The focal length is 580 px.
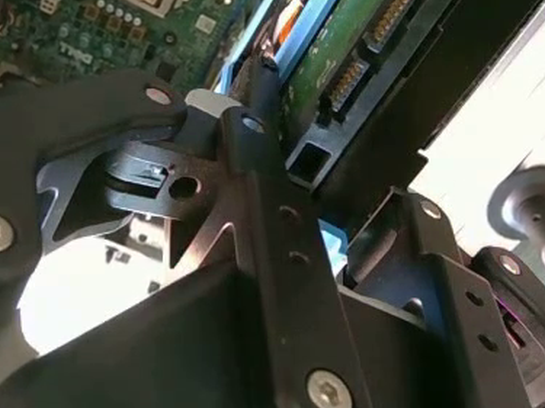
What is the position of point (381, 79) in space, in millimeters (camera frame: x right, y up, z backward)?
(23, 26, -119)

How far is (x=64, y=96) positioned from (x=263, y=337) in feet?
0.18

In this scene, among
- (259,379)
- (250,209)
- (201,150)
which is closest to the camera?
(259,379)

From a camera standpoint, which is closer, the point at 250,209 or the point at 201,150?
the point at 250,209

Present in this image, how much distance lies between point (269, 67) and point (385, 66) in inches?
1.98

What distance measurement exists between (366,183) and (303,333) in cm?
6.5

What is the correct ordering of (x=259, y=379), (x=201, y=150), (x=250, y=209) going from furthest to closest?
(x=201, y=150), (x=250, y=209), (x=259, y=379)

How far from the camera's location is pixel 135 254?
36.5 centimetres

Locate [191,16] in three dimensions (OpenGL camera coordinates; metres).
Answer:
(-0.062, 0.142, -0.425)

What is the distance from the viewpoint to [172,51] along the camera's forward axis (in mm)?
442

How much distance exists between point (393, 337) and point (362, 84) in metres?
0.06

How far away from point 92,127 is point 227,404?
0.05 metres

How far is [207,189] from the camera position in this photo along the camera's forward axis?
11.7cm

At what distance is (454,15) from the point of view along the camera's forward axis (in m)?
0.11

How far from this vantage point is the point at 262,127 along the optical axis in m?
0.12

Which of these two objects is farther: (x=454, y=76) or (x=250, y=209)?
(x=454, y=76)

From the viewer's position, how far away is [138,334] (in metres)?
0.07

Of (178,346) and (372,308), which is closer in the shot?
(178,346)

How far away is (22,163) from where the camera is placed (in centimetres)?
7.9

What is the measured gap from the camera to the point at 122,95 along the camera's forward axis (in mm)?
104

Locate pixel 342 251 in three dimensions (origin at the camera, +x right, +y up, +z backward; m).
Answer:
(0.016, -0.011, -0.134)

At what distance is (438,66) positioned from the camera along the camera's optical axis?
0.383ft

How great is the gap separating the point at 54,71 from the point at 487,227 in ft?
1.39
